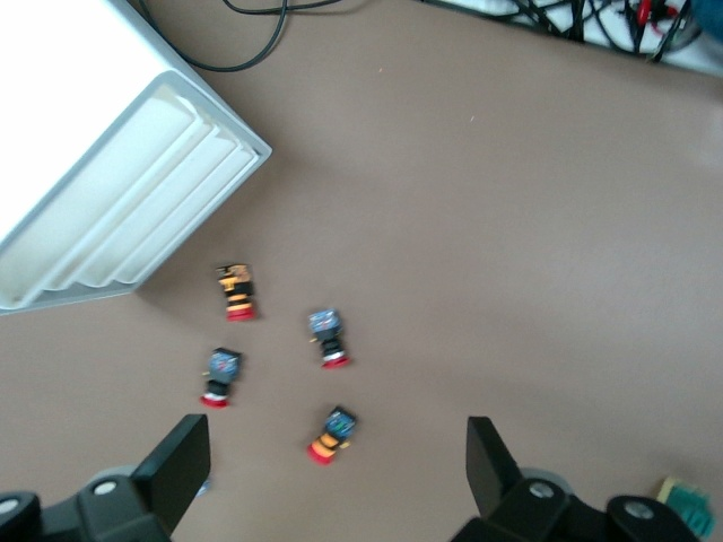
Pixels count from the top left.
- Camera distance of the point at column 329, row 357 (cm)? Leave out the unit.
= 58.1
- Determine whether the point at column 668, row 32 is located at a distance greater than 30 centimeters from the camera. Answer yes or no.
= yes
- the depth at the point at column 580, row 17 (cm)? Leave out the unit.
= 56.2
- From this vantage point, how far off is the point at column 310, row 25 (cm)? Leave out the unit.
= 58.1
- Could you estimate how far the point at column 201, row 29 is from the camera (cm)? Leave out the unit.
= 58.9
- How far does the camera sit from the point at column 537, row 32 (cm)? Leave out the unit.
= 56.8
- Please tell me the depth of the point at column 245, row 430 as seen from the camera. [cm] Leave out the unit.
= 62.4
